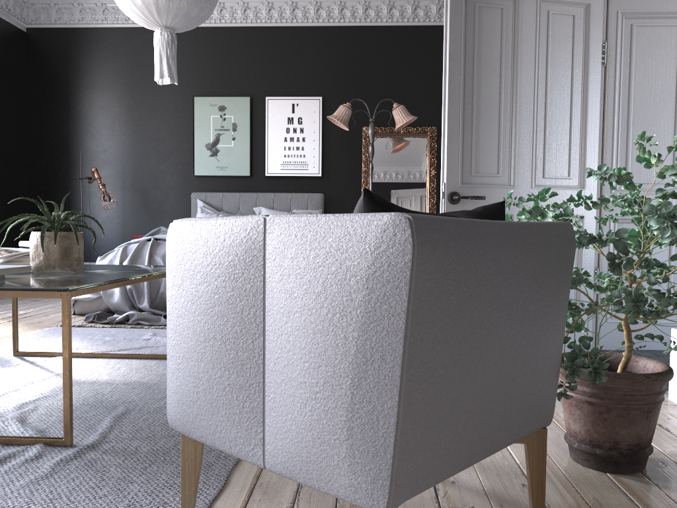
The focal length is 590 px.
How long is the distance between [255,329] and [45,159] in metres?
8.01

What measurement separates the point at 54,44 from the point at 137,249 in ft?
14.4

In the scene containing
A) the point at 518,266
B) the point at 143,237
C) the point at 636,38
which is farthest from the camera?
the point at 143,237

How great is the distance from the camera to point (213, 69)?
26.0 feet

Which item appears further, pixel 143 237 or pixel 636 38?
pixel 143 237

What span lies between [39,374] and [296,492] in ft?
6.50

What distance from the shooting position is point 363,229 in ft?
3.49

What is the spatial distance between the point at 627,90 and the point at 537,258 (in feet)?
10.1

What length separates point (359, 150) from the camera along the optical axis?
788cm

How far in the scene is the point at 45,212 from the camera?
2722 millimetres

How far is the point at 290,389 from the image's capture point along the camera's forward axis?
46.9 inches

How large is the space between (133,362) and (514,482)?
2.34m

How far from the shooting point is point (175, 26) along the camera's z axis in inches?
167

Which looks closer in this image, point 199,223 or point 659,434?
point 199,223

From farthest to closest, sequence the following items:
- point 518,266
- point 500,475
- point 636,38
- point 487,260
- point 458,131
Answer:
point 636,38 → point 458,131 → point 500,475 → point 518,266 → point 487,260

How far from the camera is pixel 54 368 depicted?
3.22 meters

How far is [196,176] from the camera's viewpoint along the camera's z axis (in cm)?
801

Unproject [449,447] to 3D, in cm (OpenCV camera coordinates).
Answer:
(22, 36, 116)

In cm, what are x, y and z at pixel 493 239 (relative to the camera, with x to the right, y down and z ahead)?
(31, -5, 119)

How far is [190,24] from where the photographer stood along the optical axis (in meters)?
4.30

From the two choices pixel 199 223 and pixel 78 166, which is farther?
pixel 78 166

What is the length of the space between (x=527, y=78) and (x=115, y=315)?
3.72 meters

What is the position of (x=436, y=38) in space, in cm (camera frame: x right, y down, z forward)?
(130, -301, 774)
